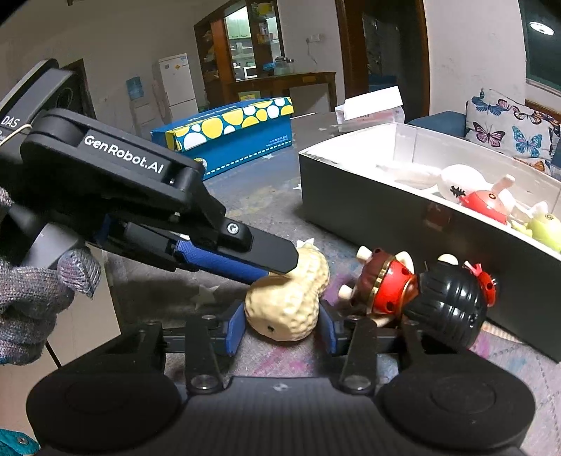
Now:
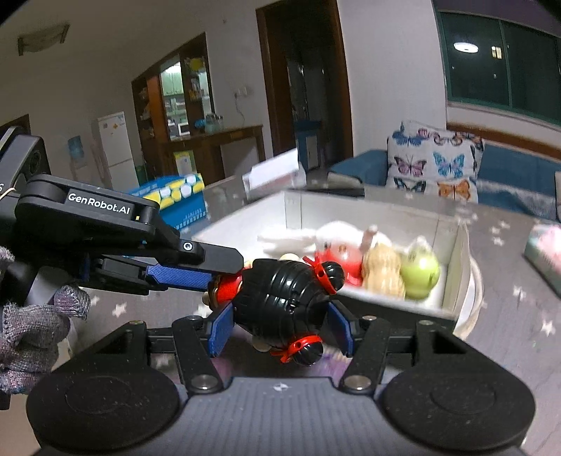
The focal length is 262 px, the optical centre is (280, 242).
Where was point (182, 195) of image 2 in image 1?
[269, 116]
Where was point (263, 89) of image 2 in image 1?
[337, 37]
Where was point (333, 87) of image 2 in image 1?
[408, 44]
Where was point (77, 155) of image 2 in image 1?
[136, 95]
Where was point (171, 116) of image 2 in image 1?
[237, 59]
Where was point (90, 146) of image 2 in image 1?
[150, 86]
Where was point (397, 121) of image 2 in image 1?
[477, 88]
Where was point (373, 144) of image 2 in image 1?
[450, 107]
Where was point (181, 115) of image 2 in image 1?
[247, 58]
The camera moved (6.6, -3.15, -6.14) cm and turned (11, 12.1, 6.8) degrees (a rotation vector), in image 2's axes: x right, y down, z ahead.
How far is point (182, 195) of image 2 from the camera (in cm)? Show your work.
In image 1: (269, 116)
Lens distortion: too large to triangulate
Depth ~ 48.9 cm
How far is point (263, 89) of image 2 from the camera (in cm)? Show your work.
In image 1: (337, 37)
Lens distortion: too large to triangulate
Depth ~ 228.3 cm
